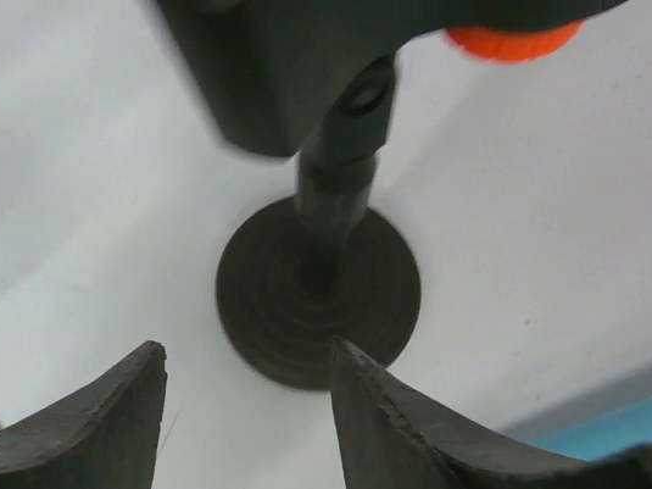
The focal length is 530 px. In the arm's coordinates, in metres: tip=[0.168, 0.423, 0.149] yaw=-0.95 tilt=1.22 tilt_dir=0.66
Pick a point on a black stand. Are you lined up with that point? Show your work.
Black stand: at (318, 281)
Where the gripper would land if lowered vertically: (280, 410)
Offset right in the picture ≈ 0.023 m
Offset up in the picture ≈ 0.063 m
Picture right, in the arm's axes = (cos(yaw), sin(yaw)) = (cos(-0.95), sin(-0.95)) = (0.582, -0.813)
Picture up, in the arm's axes = (-sin(yaw), cos(yaw)) = (0.813, 0.582)
Move = offset right × picture right + offset up × picture up = 0.023 × (0.582, -0.813) + 0.063 × (0.813, 0.582) = (0.065, 0.018) m
Goal = tip + move = (0.168, 0.423) + (0.065, 0.018) = (0.233, 0.441) m
Distance to move = √(0.065² + 0.018²) = 0.067 m
Lined up (within 0.02 m)? 0.067 ≥ 0.02, so no
